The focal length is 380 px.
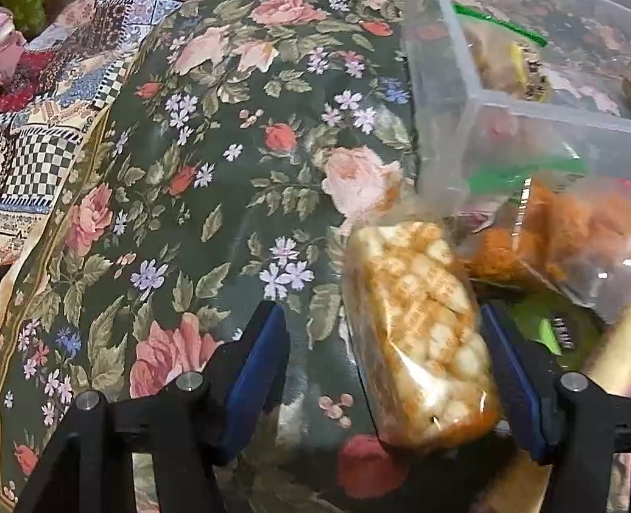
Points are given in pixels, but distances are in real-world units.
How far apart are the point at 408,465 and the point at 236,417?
75 mm

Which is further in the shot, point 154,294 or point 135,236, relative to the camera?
point 135,236

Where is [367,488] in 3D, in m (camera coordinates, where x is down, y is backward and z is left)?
(0.082, -0.113, -0.014)

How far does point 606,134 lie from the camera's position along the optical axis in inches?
3.96

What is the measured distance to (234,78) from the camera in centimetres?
21.7

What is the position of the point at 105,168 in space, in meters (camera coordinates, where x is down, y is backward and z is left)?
(-0.059, -0.245, 0.161)

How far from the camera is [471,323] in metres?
0.103

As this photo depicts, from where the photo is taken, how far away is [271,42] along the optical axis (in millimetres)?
226

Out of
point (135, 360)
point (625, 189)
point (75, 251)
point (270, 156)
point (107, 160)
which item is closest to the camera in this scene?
point (625, 189)

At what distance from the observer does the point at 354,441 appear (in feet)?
0.401

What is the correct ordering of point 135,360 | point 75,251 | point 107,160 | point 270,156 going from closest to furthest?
point 135,360
point 270,156
point 75,251
point 107,160

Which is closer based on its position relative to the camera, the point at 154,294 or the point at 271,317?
the point at 271,317

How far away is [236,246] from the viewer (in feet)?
0.525

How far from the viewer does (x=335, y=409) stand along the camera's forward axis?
0.128 m

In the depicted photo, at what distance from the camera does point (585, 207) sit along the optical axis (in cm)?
10.4

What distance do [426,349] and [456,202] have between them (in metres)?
0.076

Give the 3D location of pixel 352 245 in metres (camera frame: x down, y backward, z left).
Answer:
(-0.004, -0.125, -0.012)

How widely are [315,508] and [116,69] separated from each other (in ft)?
2.098

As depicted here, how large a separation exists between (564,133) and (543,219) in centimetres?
3.2

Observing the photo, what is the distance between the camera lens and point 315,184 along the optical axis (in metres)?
0.177

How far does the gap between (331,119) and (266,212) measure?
0.066 m

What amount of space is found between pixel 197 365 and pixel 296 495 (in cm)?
6.0

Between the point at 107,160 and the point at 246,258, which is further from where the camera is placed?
the point at 107,160
